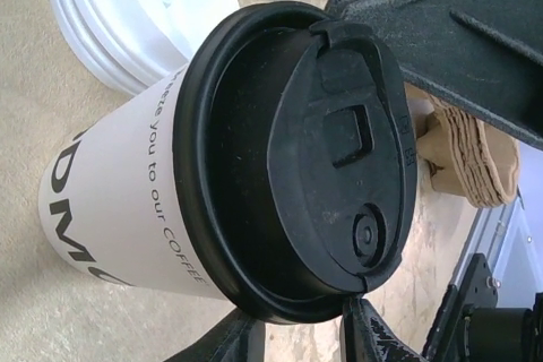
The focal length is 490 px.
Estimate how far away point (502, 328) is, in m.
0.440
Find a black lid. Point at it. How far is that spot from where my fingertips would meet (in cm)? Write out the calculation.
Where the fingertips would meet: pixel (303, 311), depth ~ 14.8 cm
Black lid: pixel (295, 172), depth ~ 11.6 cm
Ahead = object depth - fingertip depth = 11.6 - 14.8 = -3.2 cm
Right of the fingertips ~ 0.0 cm
Down from the fingertips ~ -3.8 cm
Total distance = sqrt(ahead**2 + right**2 + down**2) = sqrt((-3.2)**2 + 0.0**2 + (-3.8)**2) = 5.0 cm
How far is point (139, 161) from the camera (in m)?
0.129
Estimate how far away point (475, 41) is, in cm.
14.8
